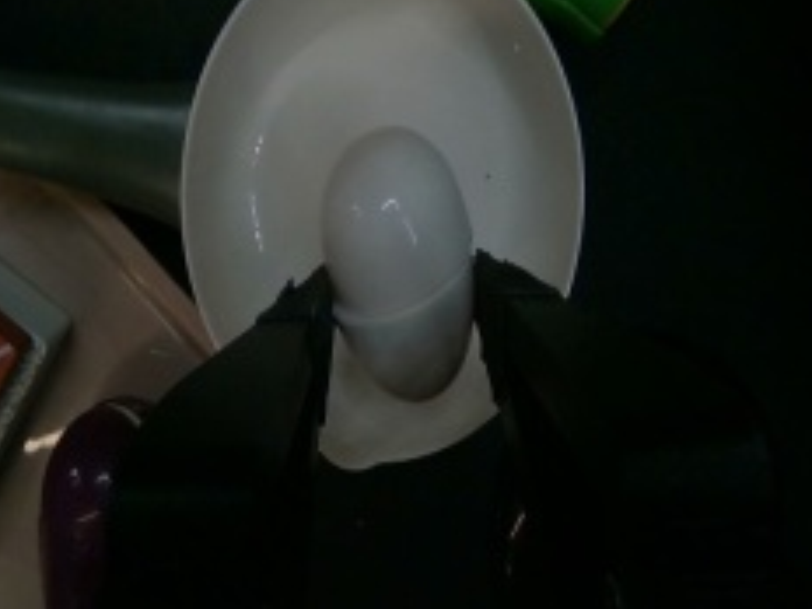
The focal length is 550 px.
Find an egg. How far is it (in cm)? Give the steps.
Pixel: (393, 267)
Edge pixels: (327, 264), (470, 264)
Size in pixels = 470 - 327 = 143 px
Actual size ~ 3.3 cm
Distance = focal length * actual size / size in pixels = 550 * 3.3 / 143 = 12.7 cm
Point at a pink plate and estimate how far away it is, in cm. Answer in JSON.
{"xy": [19, 250], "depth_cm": 16.7}
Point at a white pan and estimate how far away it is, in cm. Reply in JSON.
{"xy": [365, 110], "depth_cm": 16.0}
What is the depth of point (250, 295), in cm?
16.2
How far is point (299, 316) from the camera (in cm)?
11.2
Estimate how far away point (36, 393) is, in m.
0.171
